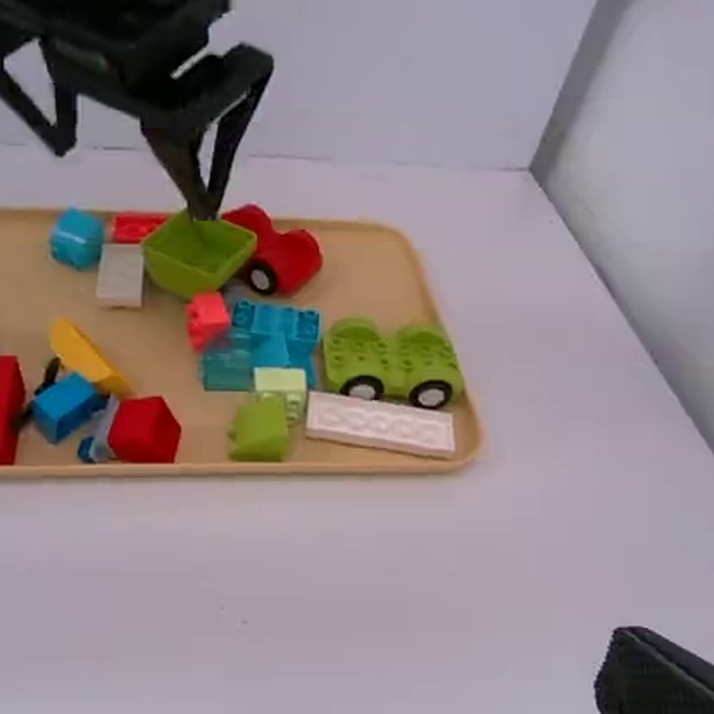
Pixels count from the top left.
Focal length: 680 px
To grasp the long white block, the jaws have to slide right.
The long white block lies ahead of the gripper tips, along the gripper axis, by 0.32 m.
Moving straight along its axis, the tool tip reaches the level of the wooden tray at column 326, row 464 after 0.29 m.
The sideways correction needed to align the end effector with the wooden tray is 0.03 m right.
